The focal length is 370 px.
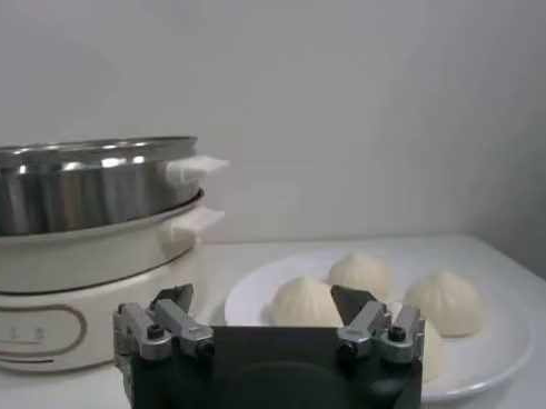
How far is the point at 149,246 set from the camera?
13.80 inches

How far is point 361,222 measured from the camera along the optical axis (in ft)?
2.338

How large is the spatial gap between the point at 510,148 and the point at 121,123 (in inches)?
27.37

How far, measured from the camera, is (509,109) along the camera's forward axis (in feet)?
2.127

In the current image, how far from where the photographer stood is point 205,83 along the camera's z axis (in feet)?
2.078

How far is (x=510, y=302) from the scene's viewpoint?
0.408m

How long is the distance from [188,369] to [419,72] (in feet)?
2.086

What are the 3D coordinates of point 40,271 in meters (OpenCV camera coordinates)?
(-0.205, 0.059, 0.305)

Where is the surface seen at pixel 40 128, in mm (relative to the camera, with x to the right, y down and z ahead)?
(-434, -142, 645)

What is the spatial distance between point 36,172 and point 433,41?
24.18 inches

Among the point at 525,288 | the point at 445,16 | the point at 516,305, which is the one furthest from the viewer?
the point at 445,16

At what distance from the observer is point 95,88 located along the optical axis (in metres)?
0.628

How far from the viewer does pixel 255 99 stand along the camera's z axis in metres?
0.646

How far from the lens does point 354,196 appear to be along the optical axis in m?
0.699

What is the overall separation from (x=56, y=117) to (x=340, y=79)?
51.9 cm

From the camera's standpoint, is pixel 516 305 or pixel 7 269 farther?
pixel 516 305

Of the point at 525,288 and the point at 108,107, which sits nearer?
the point at 525,288

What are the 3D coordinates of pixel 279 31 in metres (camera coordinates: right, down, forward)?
(0.010, -0.289, 0.612)

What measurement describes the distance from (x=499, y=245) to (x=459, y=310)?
0.423 meters

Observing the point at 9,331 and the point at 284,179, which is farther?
the point at 284,179

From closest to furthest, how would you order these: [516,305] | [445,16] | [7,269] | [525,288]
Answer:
1. [7,269]
2. [516,305]
3. [525,288]
4. [445,16]

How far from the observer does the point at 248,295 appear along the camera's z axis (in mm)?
437

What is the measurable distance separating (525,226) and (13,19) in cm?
99.0
